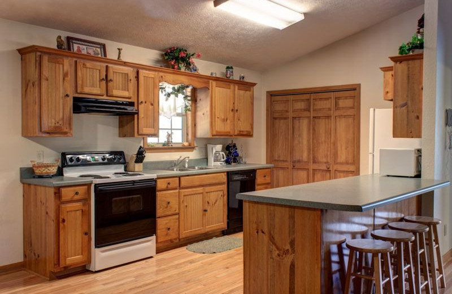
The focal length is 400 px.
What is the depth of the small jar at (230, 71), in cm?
576.6
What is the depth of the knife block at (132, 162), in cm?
454.3
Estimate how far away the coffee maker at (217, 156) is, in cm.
556.6
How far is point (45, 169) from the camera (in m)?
3.777
